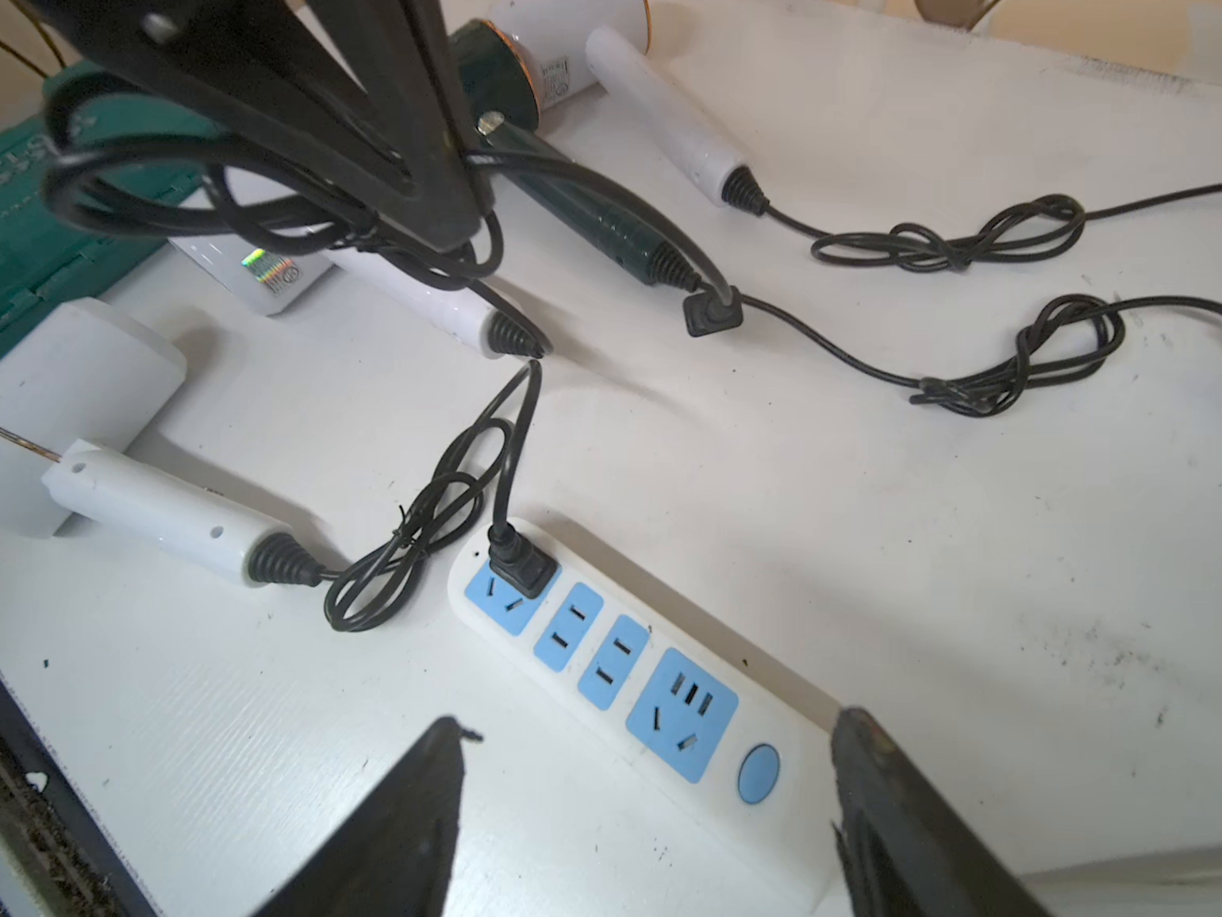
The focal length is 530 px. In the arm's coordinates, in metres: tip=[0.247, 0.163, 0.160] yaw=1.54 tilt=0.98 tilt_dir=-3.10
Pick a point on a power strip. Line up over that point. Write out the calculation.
Power strip: pixel (598, 664)
Spot straight below the gripper: (670, 763)
Offset right in the picture ≈ -0.029 m
Offset up in the picture ≈ 0.033 m
Picture right, in the arm's axes = (cos(yaw), sin(yaw)) = (cos(1.54), sin(1.54)) = (0.031, 1.000)
Picture up, in the arm's axes = (-sin(yaw), cos(yaw)) = (-1.000, 0.031)
Move = offset right × picture right + offset up × picture up = -0.029 × (0.031, 1.000) + 0.033 × (-1.000, 0.031) = (-0.034, -0.028) m
Target = tip + move = (0.247, 0.163) + (-0.034, -0.028) = (0.213, 0.135) m
Length of the move = √((-0.034)² + (-0.028)²) = 0.044 m
Lined up already (within 0.02 m)? 0.044 ≥ 0.02, so no
